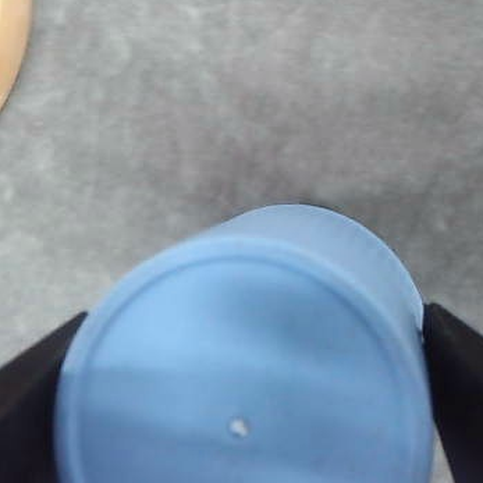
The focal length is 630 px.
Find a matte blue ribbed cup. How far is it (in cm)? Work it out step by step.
Pixel: (245, 380)
Endpoints: (64, 360), (423, 360)
Size in the image = 423 - 64 = 359 px
True size ≈ 5.6 cm
Depth = focal length × true size / size in the image = 630 × 5.6 / 359 = 9.8 cm
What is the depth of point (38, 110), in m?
0.221
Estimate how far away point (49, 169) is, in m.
0.217
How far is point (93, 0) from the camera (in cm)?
22.2
